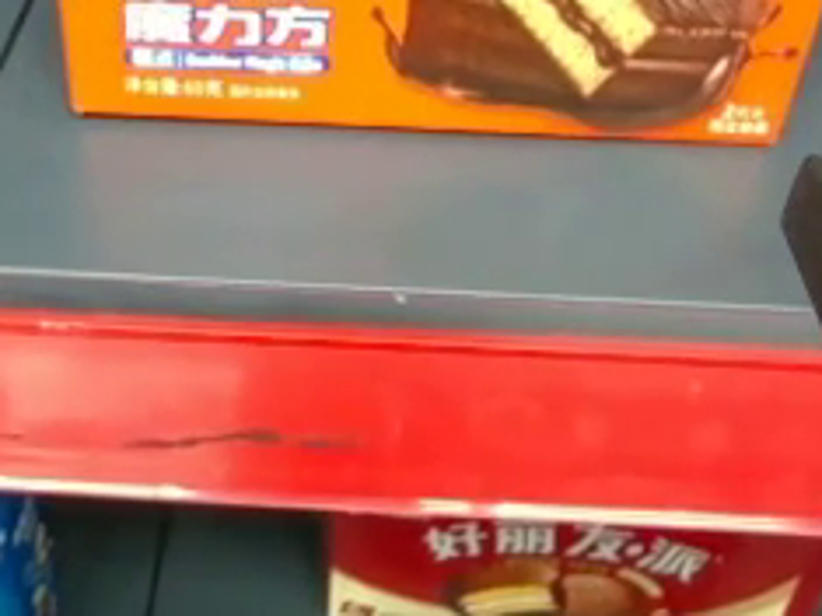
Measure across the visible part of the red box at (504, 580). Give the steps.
Physical size ≈ 28.1 cm
Edge pixels: (331, 570), (820, 600)
Size in the image = √((820 - 331)² + (600 - 570)²) = 490 px
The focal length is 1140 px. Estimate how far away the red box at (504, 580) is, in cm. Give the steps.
Depth = focal length × physical size / size in the image = 1140 × 28.1 / 490 = 65.4 cm
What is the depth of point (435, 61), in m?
0.32
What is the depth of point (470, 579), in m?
0.68
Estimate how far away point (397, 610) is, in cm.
70.3
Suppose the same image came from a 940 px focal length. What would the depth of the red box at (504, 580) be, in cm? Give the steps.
Depth = focal length × physical size / size in the image = 940 × 28.1 / 490 = 53.9 cm
